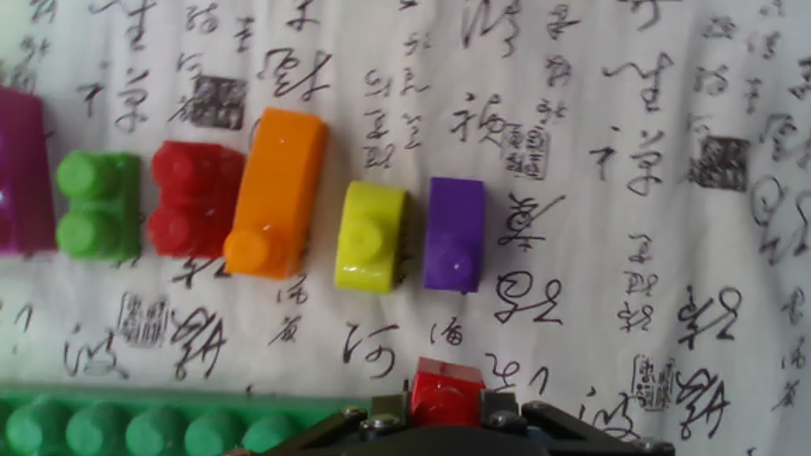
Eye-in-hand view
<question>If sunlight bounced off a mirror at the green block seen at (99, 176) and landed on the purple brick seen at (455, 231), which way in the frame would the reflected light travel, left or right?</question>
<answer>Right.</answer>
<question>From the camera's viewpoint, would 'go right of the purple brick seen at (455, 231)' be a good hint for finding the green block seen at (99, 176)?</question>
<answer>No.</answer>
